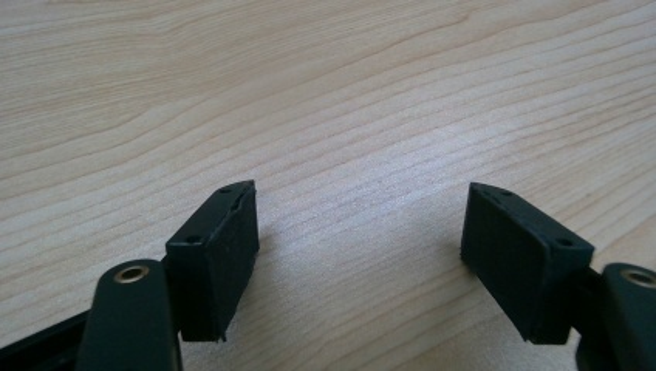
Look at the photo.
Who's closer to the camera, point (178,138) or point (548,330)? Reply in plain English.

It looks like point (548,330) is nearer.

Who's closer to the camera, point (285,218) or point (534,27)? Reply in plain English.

It looks like point (285,218) is nearer.

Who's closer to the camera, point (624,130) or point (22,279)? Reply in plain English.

It looks like point (22,279) is nearer.

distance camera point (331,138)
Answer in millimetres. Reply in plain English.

About 127 millimetres.

